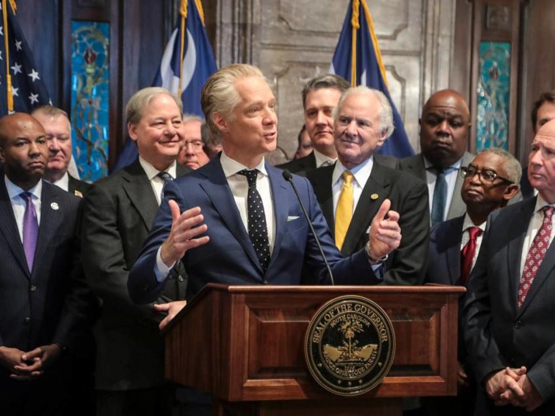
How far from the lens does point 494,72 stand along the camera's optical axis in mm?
6323

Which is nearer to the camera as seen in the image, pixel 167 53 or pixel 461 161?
pixel 461 161

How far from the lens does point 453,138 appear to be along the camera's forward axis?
4424 millimetres

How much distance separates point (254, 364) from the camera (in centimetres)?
232

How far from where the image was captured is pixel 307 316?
93.1 inches

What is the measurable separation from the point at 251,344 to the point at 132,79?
3828 mm

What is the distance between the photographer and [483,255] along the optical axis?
3505 mm

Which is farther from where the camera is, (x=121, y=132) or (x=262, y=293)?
(x=121, y=132)

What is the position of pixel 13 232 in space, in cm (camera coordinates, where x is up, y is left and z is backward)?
(-10, 111, -380)

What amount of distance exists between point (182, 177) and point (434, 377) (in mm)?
1027

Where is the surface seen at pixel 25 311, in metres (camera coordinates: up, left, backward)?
(-0.43, 1.05, -3.76)

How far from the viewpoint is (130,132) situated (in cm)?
388

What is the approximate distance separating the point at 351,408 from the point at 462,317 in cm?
123

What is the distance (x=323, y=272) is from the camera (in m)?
2.92

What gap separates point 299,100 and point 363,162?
6.91 ft

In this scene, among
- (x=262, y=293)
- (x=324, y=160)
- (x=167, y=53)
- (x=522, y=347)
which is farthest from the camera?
(x=167, y=53)

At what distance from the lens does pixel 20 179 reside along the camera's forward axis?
389cm

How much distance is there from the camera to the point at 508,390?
123 inches

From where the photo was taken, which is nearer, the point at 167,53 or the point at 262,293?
the point at 262,293

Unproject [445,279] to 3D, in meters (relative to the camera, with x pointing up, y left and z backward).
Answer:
(-0.30, -0.71, -3.81)

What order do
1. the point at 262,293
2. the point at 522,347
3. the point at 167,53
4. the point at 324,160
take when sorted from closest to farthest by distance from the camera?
the point at 262,293
the point at 522,347
the point at 324,160
the point at 167,53

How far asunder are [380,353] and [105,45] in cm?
399

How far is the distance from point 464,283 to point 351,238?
607 millimetres
